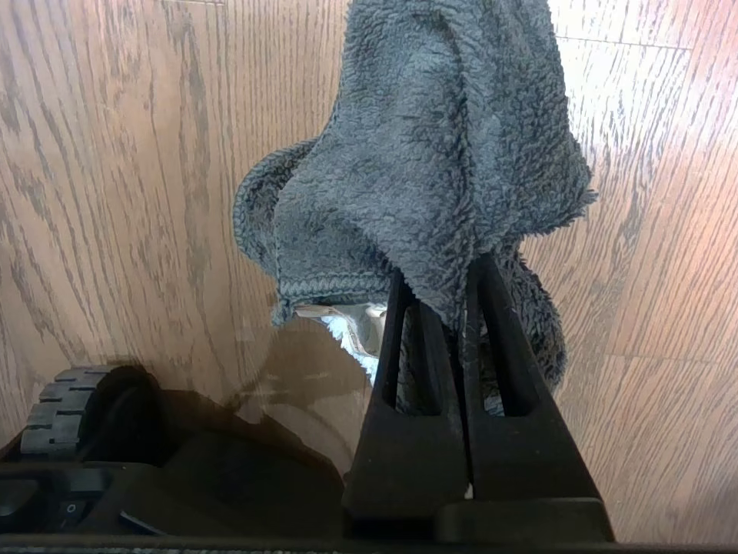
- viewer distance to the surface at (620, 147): 41.3 centimeters.
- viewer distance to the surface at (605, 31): 37.9 centimeters.
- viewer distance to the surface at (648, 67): 38.6 centimeters.
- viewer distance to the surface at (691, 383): 50.3 centimeters.
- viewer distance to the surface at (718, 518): 57.7 centimeters.
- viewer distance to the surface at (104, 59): 43.8 centimeters.
